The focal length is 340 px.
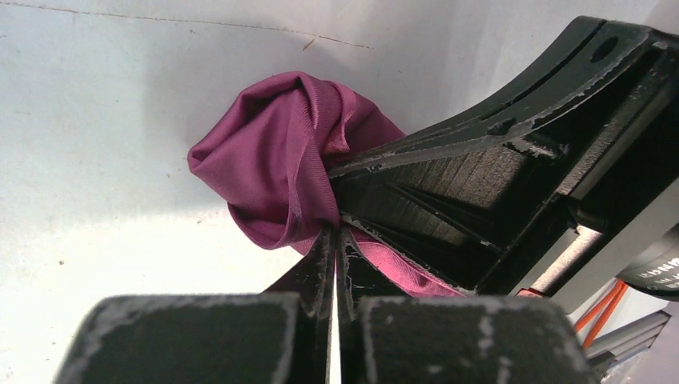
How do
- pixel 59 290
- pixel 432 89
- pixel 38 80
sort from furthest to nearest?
1. pixel 432 89
2. pixel 59 290
3. pixel 38 80

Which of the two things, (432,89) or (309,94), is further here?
(432,89)

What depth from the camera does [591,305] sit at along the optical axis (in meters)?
0.42

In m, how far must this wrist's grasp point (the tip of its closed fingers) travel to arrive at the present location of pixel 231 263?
0.05

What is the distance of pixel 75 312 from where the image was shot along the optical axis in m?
0.14

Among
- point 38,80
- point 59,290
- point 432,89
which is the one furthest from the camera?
point 432,89

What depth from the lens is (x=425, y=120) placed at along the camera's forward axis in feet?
0.59

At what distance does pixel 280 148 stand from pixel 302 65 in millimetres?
37

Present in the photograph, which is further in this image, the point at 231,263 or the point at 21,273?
the point at 231,263

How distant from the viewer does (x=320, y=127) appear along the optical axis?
0.416ft

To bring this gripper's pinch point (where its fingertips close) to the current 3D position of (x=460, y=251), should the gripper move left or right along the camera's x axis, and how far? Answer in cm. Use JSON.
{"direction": "right", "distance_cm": 5.0}

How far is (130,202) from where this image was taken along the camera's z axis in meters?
0.13

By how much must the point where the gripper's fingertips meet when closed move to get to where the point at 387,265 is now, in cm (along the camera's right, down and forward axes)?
(2.4, 1.7, 1.6)

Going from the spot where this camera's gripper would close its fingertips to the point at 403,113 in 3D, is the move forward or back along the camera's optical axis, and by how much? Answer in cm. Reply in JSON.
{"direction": "forward", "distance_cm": 2.4}

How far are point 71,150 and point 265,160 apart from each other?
0.06 m

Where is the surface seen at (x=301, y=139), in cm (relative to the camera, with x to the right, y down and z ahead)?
(-1.4, -1.9, 12.4)

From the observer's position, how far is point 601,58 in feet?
0.32

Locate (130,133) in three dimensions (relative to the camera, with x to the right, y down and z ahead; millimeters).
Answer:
(-74, -21, 121)

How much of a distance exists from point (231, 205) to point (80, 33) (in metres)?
0.07

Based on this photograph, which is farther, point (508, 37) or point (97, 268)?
point (508, 37)

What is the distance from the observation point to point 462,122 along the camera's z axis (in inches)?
5.13

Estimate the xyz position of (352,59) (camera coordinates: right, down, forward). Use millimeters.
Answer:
(5, -58, 149)

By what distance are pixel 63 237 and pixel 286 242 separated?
8.0 cm

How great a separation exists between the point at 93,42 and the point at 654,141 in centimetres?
16.8

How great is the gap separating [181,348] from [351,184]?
109 mm

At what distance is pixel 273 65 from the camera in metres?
0.13

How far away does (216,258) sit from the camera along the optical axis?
15.6 centimetres
